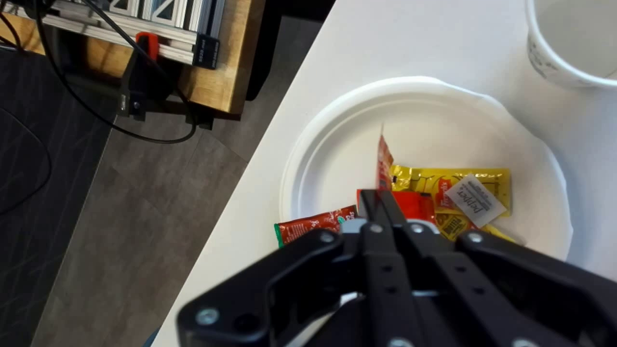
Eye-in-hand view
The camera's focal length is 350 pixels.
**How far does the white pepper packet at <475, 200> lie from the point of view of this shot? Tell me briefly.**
Measured from the camera, the white pepper packet at <475, 200> is 27.2 cm away.

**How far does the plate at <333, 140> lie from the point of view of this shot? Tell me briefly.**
Measured from the camera, the plate at <333, 140> is 31.0 cm away.

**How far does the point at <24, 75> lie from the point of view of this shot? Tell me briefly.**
Measured from the camera, the point at <24, 75> is 192.8 cm away.

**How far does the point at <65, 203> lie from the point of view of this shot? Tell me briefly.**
Measured from the camera, the point at <65, 203> is 192.7 cm away.

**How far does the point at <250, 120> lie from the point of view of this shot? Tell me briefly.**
Measured from the camera, the point at <250, 120> is 136.5 cm away.

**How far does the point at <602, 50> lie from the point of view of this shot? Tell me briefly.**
Measured from the camera, the point at <602, 50> is 23.4 cm away.

